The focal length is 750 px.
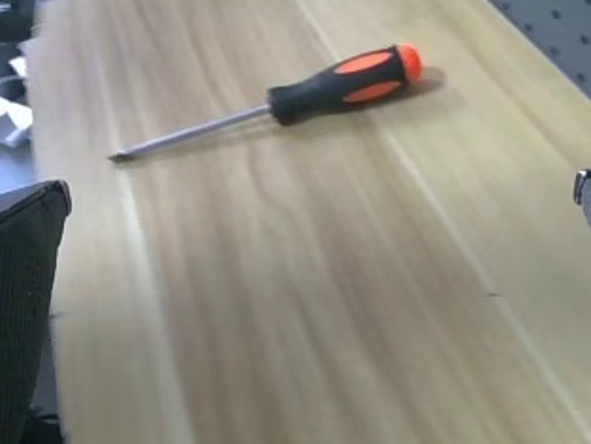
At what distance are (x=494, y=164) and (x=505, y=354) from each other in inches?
3.98

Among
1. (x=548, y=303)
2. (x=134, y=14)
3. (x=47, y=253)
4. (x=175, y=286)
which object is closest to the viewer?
(x=47, y=253)

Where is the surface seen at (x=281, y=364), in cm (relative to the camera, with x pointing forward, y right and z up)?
(32.1, -0.6, -5.9)

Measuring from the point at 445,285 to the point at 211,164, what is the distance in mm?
146

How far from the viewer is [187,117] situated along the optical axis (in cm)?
43.3

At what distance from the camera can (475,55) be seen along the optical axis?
41.5 centimetres

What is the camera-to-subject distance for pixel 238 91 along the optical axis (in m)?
0.439

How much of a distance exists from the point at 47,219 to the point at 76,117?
0.379 meters

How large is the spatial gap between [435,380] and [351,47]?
0.217 metres

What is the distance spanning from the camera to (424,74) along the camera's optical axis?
415 mm

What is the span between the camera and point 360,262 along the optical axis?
0.344m

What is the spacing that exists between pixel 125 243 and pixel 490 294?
0.180 m

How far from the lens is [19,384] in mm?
85

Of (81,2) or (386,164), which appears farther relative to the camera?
(81,2)

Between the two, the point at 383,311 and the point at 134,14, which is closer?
the point at 383,311

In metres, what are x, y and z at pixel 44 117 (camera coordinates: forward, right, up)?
(0.464, -0.161, 0.067)

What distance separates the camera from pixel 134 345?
34.2cm

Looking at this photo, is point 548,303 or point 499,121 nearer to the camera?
point 548,303

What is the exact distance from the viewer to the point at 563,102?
380 millimetres

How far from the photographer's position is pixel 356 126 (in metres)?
0.399

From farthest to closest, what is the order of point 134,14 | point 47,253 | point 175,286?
point 134,14, point 175,286, point 47,253

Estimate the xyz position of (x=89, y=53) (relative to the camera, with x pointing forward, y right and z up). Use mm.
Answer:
(497, -142, 116)

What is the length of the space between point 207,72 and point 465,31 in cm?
15.7
